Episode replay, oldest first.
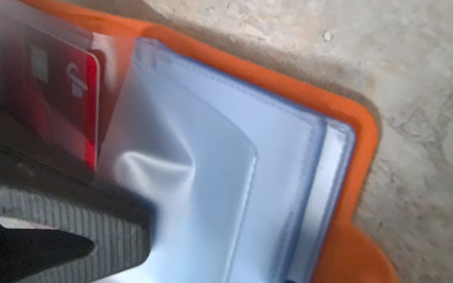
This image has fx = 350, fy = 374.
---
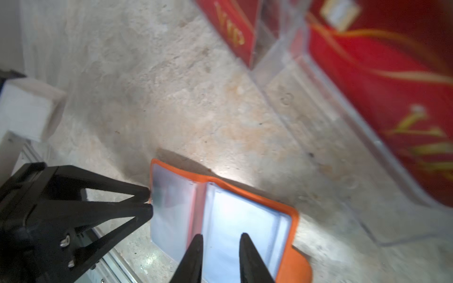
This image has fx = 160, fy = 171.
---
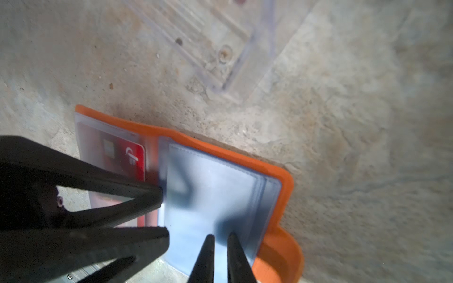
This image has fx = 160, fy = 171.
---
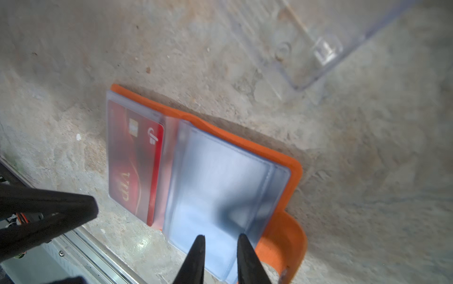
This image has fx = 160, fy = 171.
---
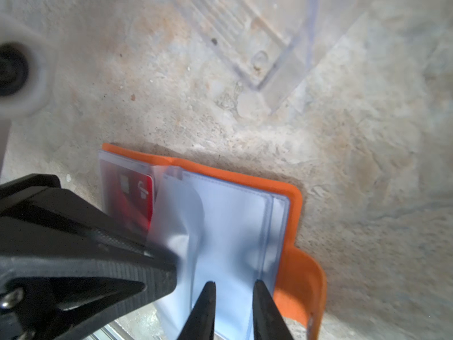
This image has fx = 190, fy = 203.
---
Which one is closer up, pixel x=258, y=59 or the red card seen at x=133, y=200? Pixel x=258, y=59, it seems.
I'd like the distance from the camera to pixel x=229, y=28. The depth is 9.4cm.
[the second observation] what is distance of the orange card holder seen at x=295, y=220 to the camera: 11.8cm, roughly.
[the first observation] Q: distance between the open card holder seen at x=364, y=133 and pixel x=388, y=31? About 2.3cm.
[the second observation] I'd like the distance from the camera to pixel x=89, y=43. I'd say 21.4cm.
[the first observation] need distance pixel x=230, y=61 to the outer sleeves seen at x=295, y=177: I'd say 3.6cm.
